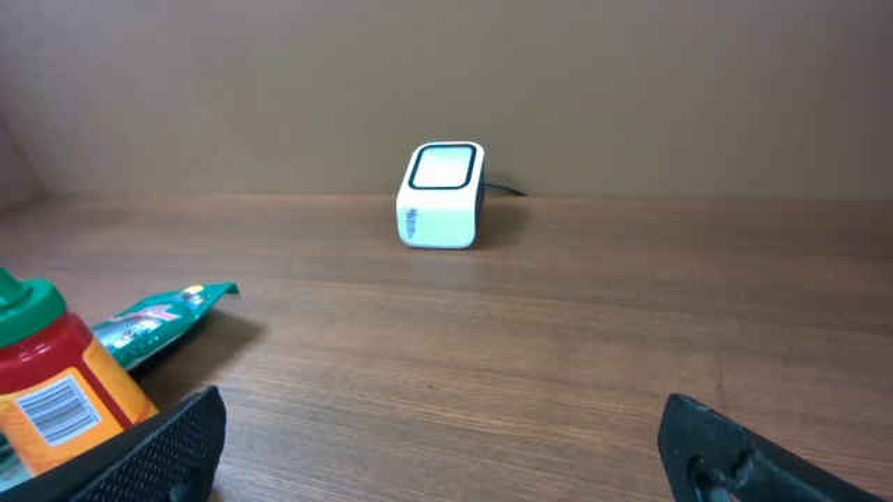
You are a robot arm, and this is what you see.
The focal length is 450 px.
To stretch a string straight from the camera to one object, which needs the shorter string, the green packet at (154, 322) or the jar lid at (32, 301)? the jar lid
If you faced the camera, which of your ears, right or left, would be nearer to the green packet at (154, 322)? right
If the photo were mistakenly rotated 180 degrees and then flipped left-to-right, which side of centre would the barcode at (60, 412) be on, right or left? left
